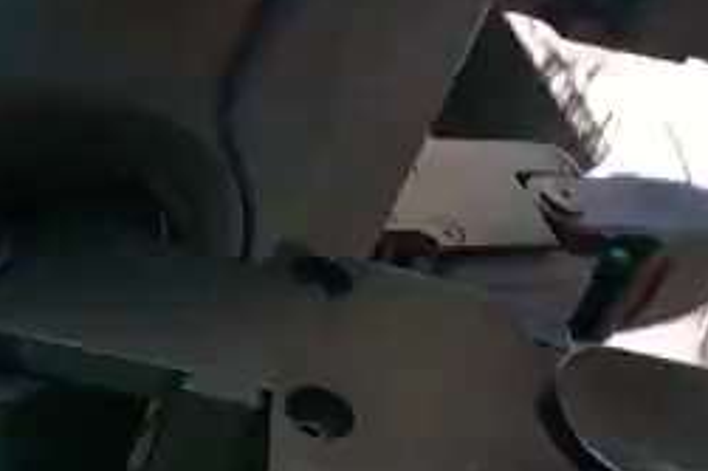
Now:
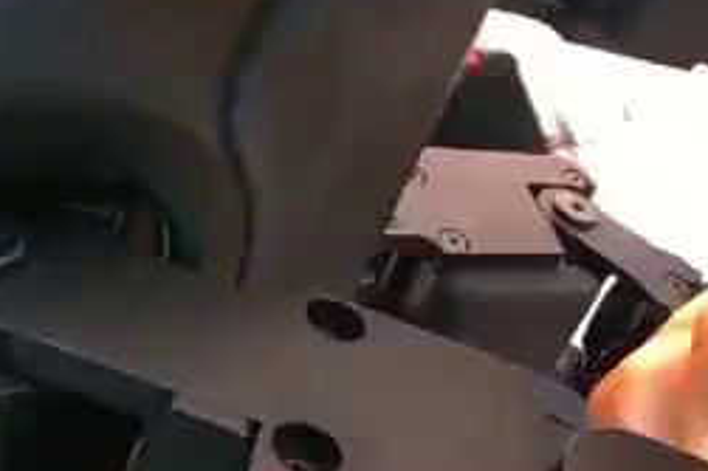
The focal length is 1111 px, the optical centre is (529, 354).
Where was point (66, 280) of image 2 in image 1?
on the gripper
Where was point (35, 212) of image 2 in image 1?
on the gripper
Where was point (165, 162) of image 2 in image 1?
on the gripper
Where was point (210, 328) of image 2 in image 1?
on the gripper
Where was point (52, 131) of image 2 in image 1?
on the gripper
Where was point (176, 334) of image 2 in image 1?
on the gripper
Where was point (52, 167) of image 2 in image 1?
on the gripper
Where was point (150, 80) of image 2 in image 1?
on the gripper
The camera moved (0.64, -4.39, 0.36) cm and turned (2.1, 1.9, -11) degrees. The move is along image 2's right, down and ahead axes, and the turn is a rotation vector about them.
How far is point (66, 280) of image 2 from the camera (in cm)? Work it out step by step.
Same point in image 1: it moves with the camera, so can't triangulate
Estimated depth ≈ 6.1 cm
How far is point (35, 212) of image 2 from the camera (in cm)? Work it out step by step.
Same point in image 1: it moves with the camera, so can't triangulate
Estimated depth ≈ 6.3 cm
